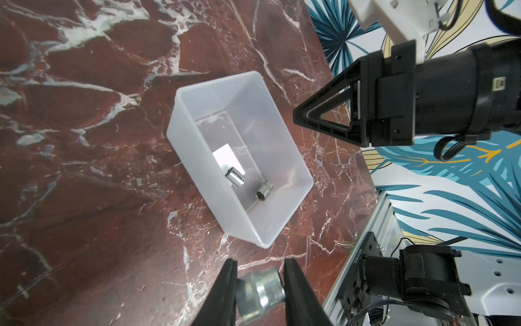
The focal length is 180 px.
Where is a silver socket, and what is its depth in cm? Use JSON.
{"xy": [259, 291], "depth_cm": 6.9}
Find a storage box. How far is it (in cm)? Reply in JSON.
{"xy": [253, 112], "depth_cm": 23.5}
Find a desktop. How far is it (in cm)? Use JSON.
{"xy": [85, 197], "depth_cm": 14.6}
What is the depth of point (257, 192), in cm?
24.4
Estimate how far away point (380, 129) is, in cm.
15.2
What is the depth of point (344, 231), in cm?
38.1
